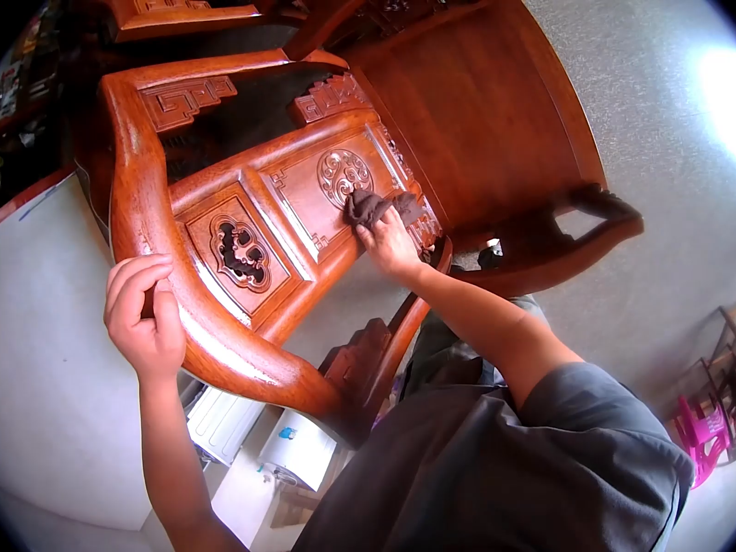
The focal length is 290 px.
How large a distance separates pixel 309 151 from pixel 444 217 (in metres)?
0.447

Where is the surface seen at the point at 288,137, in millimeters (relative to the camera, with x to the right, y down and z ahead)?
(-136, -236, 430)

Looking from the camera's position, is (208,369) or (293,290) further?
(293,290)

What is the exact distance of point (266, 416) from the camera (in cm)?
202.5

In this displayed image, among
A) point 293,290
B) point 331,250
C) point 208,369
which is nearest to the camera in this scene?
point 208,369

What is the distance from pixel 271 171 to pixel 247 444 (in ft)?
7.540

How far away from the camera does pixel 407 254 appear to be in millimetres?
482

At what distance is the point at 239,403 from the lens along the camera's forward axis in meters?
1.883

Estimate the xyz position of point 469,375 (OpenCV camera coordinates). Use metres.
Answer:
(0.161, 0.158, 0.413)

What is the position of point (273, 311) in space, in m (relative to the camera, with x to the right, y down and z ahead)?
(-0.127, 0.047, 0.364)

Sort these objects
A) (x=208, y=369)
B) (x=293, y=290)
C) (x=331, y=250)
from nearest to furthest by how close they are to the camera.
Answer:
(x=208, y=369) → (x=293, y=290) → (x=331, y=250)

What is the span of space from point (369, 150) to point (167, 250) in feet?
1.502

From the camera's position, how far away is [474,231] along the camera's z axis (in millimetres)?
747

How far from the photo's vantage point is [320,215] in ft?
1.537

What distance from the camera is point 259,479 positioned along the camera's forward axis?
1800mm

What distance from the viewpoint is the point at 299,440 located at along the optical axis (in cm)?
165.6

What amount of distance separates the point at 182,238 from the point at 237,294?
3.85 inches

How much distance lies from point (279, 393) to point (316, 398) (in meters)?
0.056

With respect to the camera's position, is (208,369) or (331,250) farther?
(331,250)

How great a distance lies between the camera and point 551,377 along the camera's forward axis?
0.708 ft

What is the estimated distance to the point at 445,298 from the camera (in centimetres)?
41.4

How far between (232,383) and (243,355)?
0.121 ft
